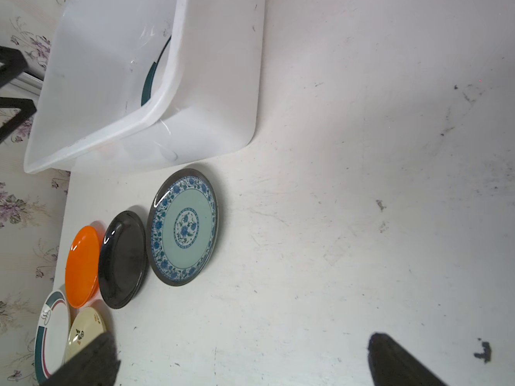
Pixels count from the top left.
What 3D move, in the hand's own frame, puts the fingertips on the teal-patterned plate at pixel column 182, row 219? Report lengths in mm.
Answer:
Move 83 millimeters to the left, 110 millimeters down and 266 millimeters forward.
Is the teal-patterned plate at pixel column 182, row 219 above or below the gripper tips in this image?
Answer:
In the image, the teal-patterned plate at pixel column 182, row 219 is above the gripper tips.
